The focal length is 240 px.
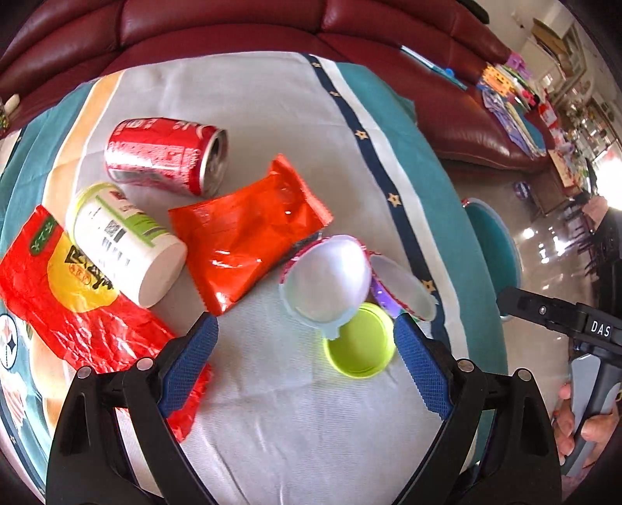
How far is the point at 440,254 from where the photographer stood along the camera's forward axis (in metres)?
0.217

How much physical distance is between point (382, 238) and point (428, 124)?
1.553 feet

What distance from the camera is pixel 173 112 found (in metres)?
0.207

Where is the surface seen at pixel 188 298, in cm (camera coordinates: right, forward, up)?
(-8.1, 15.2, -3.2)

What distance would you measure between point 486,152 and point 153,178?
0.936 metres

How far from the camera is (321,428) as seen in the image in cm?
14.0

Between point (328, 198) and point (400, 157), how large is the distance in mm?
124

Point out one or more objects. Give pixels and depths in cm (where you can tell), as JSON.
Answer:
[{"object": "crinkled red bag", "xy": [58, 306]}, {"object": "white bottle", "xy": [124, 244], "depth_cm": 10.6}, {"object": "lime-green lid", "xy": [361, 345], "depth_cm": 16.5}, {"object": "dented red can", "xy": [163, 155], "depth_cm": 13.2}, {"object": "glossy orange wrapper", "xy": [248, 241], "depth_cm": 15.8}, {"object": "cloth-covered table", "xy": [271, 97], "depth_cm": 24.5}]

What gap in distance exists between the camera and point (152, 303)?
13.3cm

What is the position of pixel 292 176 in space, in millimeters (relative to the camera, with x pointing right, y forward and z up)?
(-9, 175, 57)

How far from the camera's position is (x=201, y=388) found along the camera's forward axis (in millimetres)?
128

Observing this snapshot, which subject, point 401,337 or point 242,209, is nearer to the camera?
point 401,337

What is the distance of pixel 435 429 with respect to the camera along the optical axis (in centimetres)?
15.3

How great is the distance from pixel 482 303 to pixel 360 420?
18.7cm

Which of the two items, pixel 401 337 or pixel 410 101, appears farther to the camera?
pixel 410 101

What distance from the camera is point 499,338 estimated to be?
0.663ft

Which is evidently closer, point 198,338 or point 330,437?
point 198,338

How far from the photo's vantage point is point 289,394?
14.5 cm
